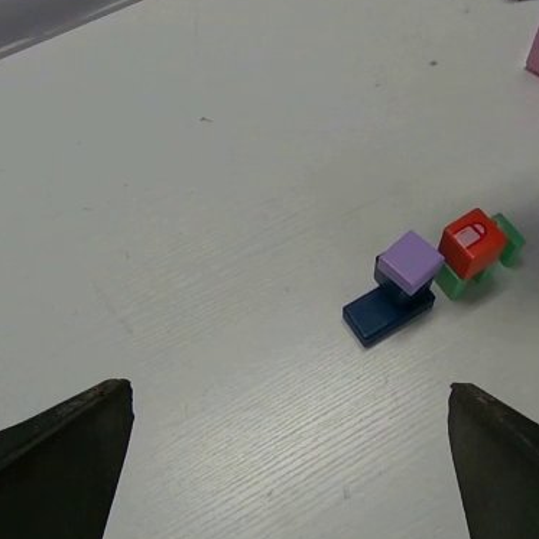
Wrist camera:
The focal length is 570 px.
After mirroring the image left-to-right, would the green block located at (515, 239) sit to the left or right of the purple block located at (412, 260)?
A. right
B. left
B
If the robot shifts sideways to the camera's right, does it go toward or away from the red-orange block located at (473, 242)?
A. toward
B. away from
A
If one arm comes in from the left edge of the photo and another from the right, which arm is farther from the red-orange block located at (473, 242), right or left?
A. right
B. left
B
To measure how far the green block located at (515, 239) is from the gripper, holding the tape's zero end at the green block located at (515, 239), which way would the tape run as seen from the camera, right or left?
A. left
B. right
A
